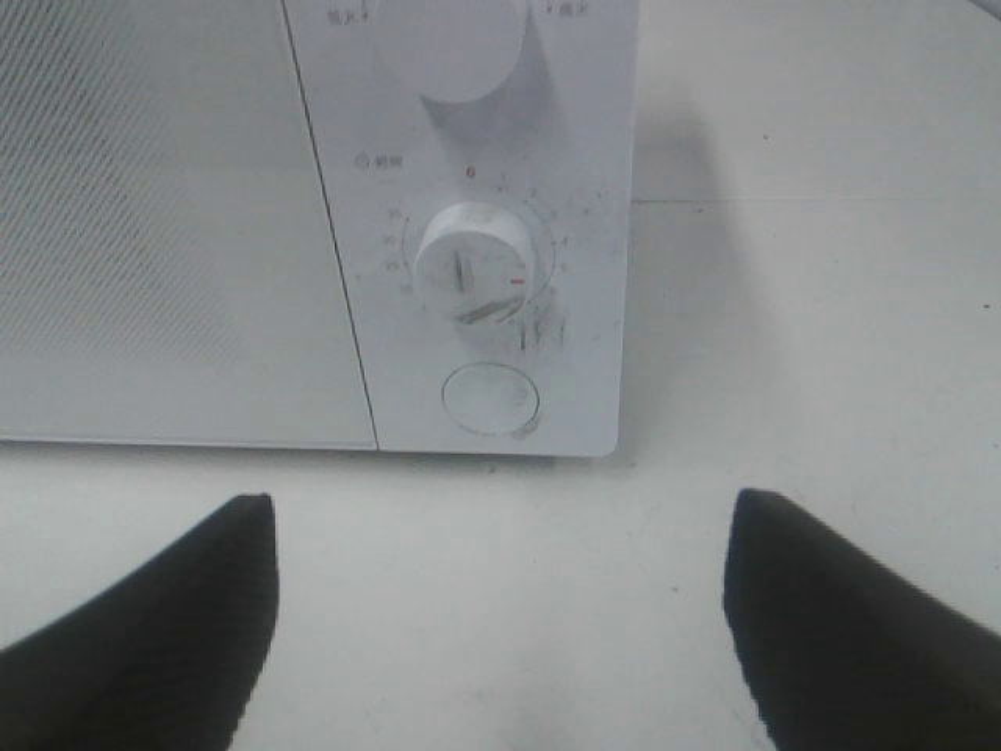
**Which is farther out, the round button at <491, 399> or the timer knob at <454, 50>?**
round button

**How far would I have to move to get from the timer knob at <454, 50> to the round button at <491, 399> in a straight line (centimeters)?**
13.2

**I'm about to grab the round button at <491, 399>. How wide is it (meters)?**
0.035

